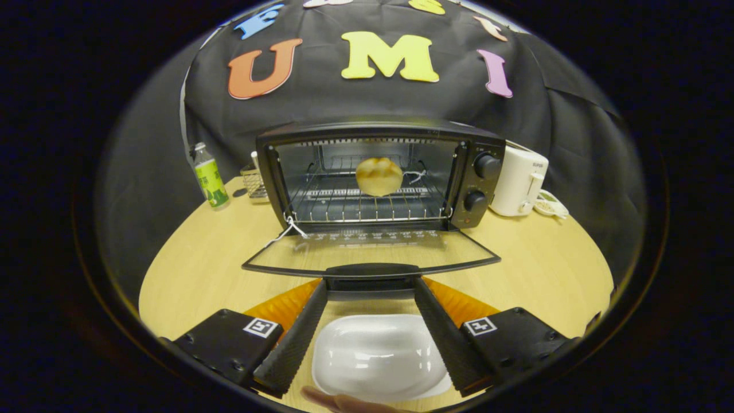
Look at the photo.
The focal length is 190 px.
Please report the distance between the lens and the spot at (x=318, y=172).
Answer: I'd estimate 15.6in.
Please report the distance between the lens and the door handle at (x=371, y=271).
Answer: I'd estimate 5.7in.
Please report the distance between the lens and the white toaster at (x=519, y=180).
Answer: I'd estimate 10.3in.
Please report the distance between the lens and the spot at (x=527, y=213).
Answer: I'd estimate 12.1in.
